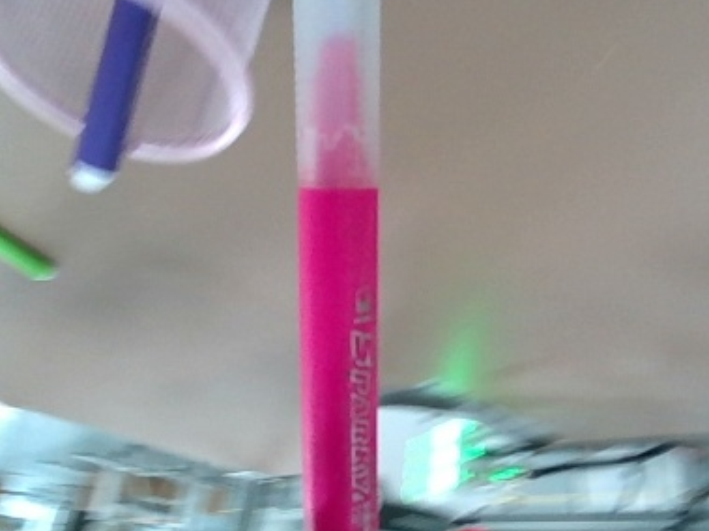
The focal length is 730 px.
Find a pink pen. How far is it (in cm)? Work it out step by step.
Location: (341, 290)
Endpoints: (300, 315), (378, 315)
Size in pixels = 378 - 300 = 78 px
Physical size ≈ 1.4 cm
Depth = focal length * physical size / size in pixels = 730 * 1.4 / 78 = 13.1 cm
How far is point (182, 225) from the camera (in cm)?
50.8
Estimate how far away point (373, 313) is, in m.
0.13
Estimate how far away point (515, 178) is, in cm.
40.4
